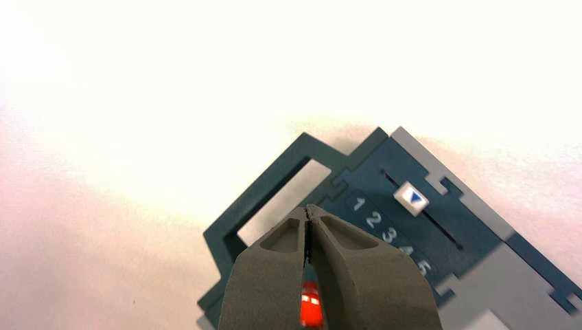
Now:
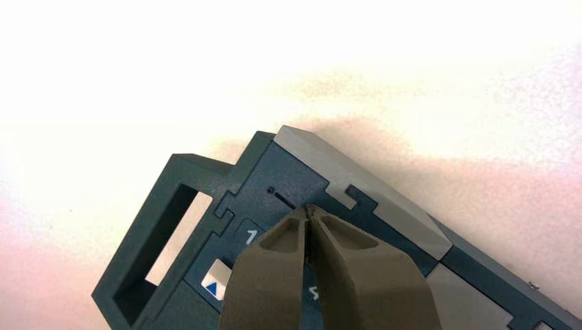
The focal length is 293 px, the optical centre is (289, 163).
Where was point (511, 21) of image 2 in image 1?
[556, 87]
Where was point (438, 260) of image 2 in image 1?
[503, 241]
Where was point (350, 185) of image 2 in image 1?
[444, 178]
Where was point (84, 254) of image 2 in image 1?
[154, 211]
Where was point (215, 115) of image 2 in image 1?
[306, 113]
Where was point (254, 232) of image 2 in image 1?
[362, 201]
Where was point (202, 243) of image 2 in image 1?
[315, 204]
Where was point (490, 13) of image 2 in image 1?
[541, 78]
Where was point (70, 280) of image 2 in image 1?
[134, 232]
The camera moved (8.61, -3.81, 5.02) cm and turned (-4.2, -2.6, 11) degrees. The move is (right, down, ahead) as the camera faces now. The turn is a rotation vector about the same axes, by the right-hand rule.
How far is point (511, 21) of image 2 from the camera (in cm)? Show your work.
Same point in image 1: (556, 87)
Lens distortion: small
With the camera's turn undone = (556, 87) rotated by (4.2, 2.6, -11) degrees = (566, 5)
Disparity in x = 566 - 511 = 55 px
Pixels from centre = 566 - 289 = 277 px
Depth = (focal length * move right - pixels from centre * move ahead) / disparity = (293 * 8.61 - 277 * 5.02) / 55 = (2522.73 - 1390.54) / 55 = 1132.19 / 55 = 20.6 cm
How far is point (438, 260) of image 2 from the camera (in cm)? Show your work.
Same point in image 1: (503, 241)
Lens distortion: small
With the camera's turn undone = (503, 241) rotated by (4.2, 2.6, -11) degrees = (531, 177)
Disparity in x = 531 - 438 = 93 px
Pixels from centre = 531 - 289 = 242 px
Depth = (focal length * move right - pixels from centre * move ahead) / disparity = (293 * 8.61 - 242 * 5.02) / 93 = (2522.73 - 1214.84) / 93 = 1307.89 / 93 = 14.1 cm
